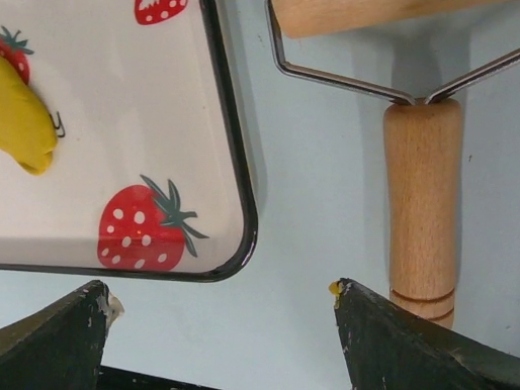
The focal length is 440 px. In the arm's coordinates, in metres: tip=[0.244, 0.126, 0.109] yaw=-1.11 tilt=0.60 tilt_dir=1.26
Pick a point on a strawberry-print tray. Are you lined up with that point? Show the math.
Strawberry-print tray: at (138, 208)
Where the gripper would land, going straight down: (304, 193)
Offset right in the image ≈ -0.105 m
Offset up in the image ≈ -0.027 m
Image right, in the arm's axes = (cos(yaw), sin(yaw)) = (cos(-1.11), sin(-1.11)) = (0.445, -0.896)
Image up, in the arm's axes = (-sin(yaw), cos(yaw)) = (0.896, 0.445)
Move = offset right × image right + offset up × image up = -0.105 × (0.445, -0.896) + (-0.027) × (0.896, 0.445) = (-0.071, 0.082) m
New position = tip + move = (0.244, 0.126) + (-0.071, 0.082) = (0.173, 0.208) m
Length of the move = √((-0.071)² + 0.082²) = 0.108 m
Lined up (within 0.02 m)? 0.108 ≥ 0.02, so no
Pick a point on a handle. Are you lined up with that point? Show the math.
Handle: at (423, 127)
Where the gripper would land, going straight down: (304, 193)
Offset right in the image ≈ 0.051 m
Offset up in the image ≈ 0.046 m
Image right, in the arm's axes = (cos(yaw), sin(yaw)) = (cos(-1.11), sin(-1.11)) = (0.445, -0.896)
Image up, in the arm's axes = (-sin(yaw), cos(yaw)) = (0.896, 0.445)
Move = offset right × image right + offset up × image up = 0.051 × (0.445, -0.896) + 0.046 × (0.896, 0.445) = (0.064, -0.025) m
New position = tip + move = (0.244, 0.126) + (0.064, -0.025) = (0.308, 0.101) m
Length of the move = √(0.064² + (-0.025)²) = 0.069 m
Lined up (within 0.02 m)? 0.069 ≥ 0.02, so no
